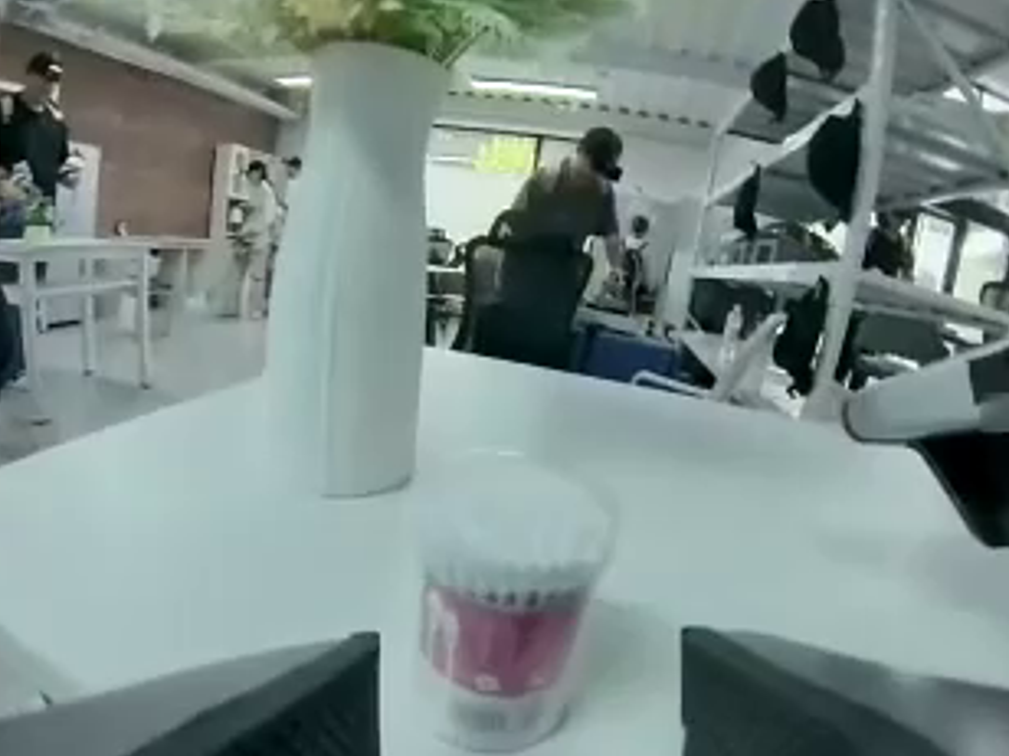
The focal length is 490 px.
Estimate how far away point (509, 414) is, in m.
0.460
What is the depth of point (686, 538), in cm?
28.2
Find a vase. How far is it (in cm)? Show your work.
Location: (345, 299)
Edges: (276, 263), (423, 276)
Apparent span = √((423 - 276)² + (276 - 263)²) = 148 px
Actual span ≈ 7.6 cm
Distance from the camera = focal length × actual span / apparent span = 490 × 7.6 / 148 = 25.2 cm
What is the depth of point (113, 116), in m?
3.399
